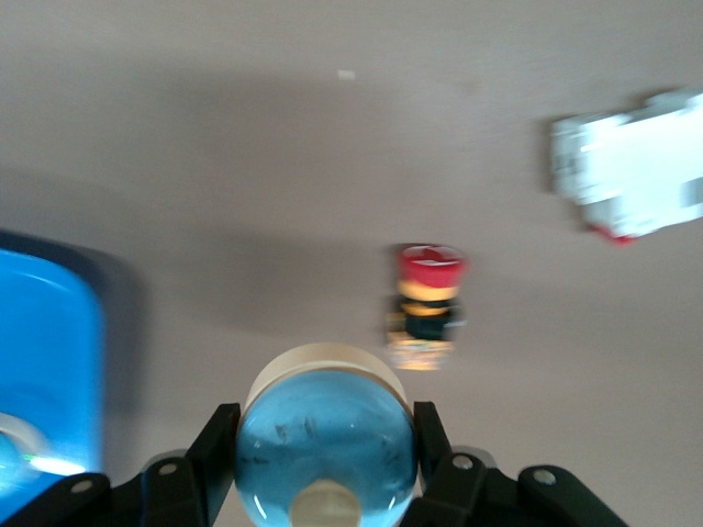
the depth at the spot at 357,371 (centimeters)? 13.5 centimeters.
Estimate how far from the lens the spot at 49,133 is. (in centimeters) 25.6 centimeters.
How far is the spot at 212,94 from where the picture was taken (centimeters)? 24.6 centimeters.
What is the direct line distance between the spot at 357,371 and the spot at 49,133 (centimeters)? 25.0 centimeters.
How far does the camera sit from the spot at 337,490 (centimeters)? 11.5 centimeters.
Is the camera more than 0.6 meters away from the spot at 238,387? No.
